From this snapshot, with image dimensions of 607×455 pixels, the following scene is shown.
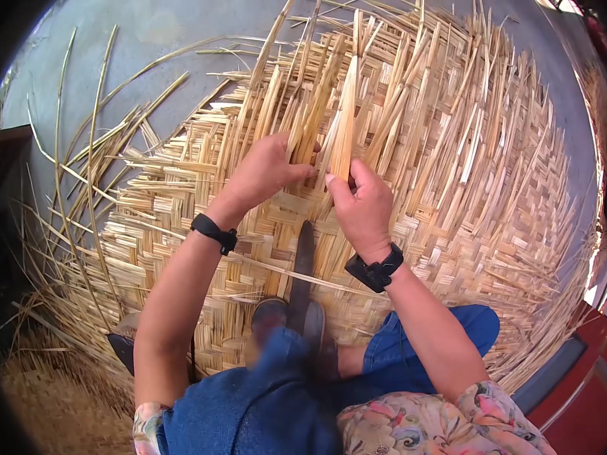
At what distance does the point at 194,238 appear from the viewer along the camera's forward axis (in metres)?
0.250

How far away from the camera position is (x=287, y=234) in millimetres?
399

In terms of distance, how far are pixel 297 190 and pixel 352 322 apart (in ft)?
1.017

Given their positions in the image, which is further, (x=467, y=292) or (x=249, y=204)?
(x=467, y=292)

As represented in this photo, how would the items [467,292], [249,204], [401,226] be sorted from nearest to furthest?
1. [249,204]
2. [401,226]
3. [467,292]

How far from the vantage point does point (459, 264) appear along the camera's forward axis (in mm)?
448

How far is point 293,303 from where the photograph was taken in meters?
0.416

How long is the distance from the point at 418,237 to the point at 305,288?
24.2 centimetres

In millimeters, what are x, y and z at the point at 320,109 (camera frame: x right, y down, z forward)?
(20, -157, 282)

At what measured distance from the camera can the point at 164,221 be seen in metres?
0.372

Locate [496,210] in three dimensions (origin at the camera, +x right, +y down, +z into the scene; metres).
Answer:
(0.445, -0.047, 0.403)

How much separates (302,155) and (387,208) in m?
0.140

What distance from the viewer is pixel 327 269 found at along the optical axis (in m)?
0.423

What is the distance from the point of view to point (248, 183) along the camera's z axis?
27.1 cm

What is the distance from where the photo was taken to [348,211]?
0.922 feet

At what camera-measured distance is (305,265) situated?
0.404 meters

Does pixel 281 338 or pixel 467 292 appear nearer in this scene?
pixel 281 338

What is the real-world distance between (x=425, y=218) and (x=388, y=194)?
0.179 m

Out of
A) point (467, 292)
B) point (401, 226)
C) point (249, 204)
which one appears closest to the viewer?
point (249, 204)

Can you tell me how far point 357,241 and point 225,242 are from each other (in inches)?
6.53

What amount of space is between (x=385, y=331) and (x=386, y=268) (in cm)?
25.3

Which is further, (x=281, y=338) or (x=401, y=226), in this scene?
(x=401, y=226)

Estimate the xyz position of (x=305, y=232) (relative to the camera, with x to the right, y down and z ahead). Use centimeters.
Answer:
(0.3, 0.8, 39.0)
